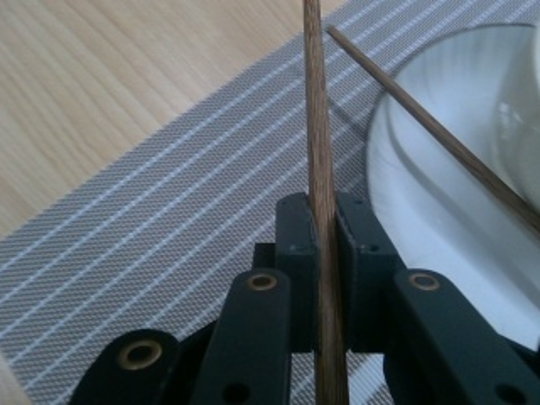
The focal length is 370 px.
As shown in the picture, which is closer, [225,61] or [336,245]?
[336,245]

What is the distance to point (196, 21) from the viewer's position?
222 millimetres

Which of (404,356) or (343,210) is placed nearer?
(404,356)

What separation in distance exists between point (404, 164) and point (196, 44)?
0.449 feet

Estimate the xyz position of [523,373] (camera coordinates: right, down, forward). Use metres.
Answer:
(0.034, 0.023, 0.047)

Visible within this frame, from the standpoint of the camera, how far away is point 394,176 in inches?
6.92

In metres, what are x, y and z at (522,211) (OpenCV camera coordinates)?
(0.103, 0.004, 0.145)

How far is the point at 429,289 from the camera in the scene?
0.067 metres

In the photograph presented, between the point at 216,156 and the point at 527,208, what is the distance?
143mm

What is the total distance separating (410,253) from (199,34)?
6.73 inches

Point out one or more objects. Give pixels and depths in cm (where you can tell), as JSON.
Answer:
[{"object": "striped grey placemat", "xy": [139, 220], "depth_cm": 18.0}, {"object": "brown wooden chopstick", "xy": [318, 118]}, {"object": "white plate", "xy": [426, 203], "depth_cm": 17.6}]

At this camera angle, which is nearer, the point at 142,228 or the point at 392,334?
the point at 392,334

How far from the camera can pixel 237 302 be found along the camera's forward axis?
65 mm

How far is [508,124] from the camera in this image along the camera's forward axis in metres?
0.142

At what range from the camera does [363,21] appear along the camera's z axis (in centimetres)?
22.4

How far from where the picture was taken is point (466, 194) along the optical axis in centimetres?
17.9

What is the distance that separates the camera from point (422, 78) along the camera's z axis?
0.602 feet

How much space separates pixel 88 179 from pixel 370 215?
0.499 ft
